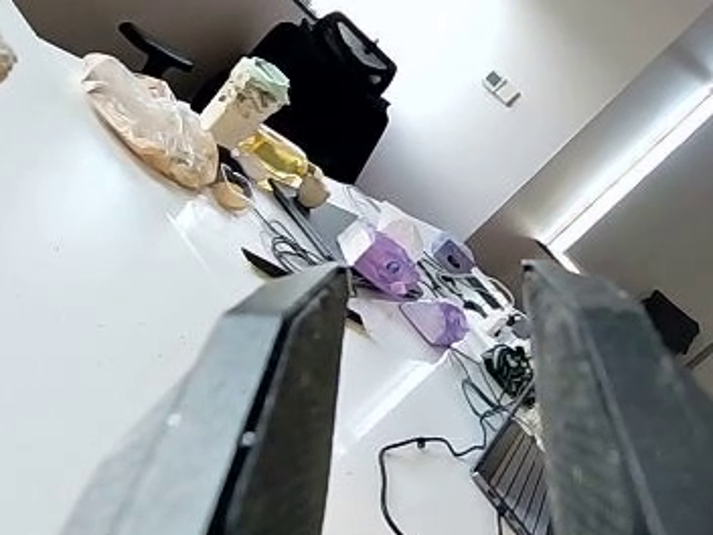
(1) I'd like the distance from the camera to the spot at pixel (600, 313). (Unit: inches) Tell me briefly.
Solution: Approximately 2.9 inches.
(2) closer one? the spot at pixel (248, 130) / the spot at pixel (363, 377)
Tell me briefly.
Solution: The spot at pixel (363, 377) is nearer the lens.
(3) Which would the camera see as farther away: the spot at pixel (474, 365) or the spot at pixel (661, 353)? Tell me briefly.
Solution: My answer is the spot at pixel (474, 365).
